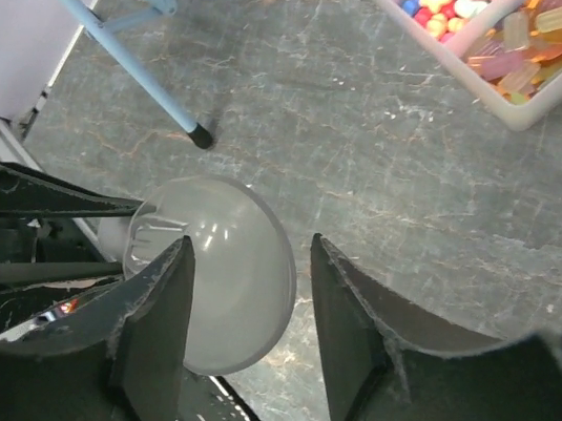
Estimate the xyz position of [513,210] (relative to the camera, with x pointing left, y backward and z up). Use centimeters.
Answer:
(-17.0, -34.0, 0.0)

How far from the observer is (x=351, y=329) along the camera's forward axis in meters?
0.091

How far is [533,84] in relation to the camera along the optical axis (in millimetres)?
322

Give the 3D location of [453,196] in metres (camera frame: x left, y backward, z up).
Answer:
(-0.134, -0.361, 0.011)

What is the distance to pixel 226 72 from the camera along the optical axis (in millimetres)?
482

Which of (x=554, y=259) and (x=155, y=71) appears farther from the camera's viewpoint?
(x=155, y=71)

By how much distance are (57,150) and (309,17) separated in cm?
38.3

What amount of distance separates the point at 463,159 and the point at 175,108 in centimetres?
26.4

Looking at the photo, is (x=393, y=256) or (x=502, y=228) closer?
(x=502, y=228)

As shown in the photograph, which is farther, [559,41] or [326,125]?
[326,125]

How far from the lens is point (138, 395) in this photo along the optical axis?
0.262 feet

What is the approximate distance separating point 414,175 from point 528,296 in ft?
0.395

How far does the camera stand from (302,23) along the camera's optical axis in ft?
1.463

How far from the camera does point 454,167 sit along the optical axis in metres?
0.363

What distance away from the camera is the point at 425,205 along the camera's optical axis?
14.54 inches

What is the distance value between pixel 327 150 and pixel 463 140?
11.5 cm

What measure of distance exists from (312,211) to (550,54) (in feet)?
0.705

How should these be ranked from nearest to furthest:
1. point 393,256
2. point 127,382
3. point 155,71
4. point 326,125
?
point 127,382
point 393,256
point 326,125
point 155,71

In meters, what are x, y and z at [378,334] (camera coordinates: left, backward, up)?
(-0.016, -0.074, -0.020)

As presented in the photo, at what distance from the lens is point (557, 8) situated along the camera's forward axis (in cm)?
31.7

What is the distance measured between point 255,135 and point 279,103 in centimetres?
4.0

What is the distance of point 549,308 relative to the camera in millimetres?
323

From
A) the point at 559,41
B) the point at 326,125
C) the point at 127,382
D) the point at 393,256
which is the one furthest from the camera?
the point at 326,125
